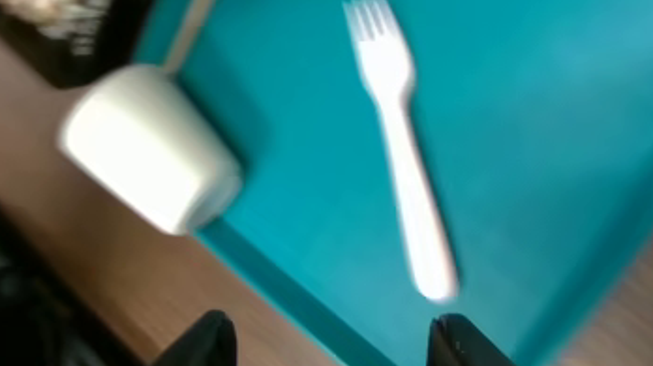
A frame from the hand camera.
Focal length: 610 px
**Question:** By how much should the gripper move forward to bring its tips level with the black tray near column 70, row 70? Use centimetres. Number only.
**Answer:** 32.0

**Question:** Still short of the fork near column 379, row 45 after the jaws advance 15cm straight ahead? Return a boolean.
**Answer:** True

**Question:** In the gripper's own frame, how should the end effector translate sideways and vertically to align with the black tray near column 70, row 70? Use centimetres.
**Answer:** left by 18.0 and down by 7.0

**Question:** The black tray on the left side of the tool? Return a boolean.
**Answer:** True

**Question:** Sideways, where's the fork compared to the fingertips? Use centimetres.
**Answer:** right by 2.5

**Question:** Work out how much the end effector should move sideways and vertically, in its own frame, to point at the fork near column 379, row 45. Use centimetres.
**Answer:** right by 2.5 and down by 2.7

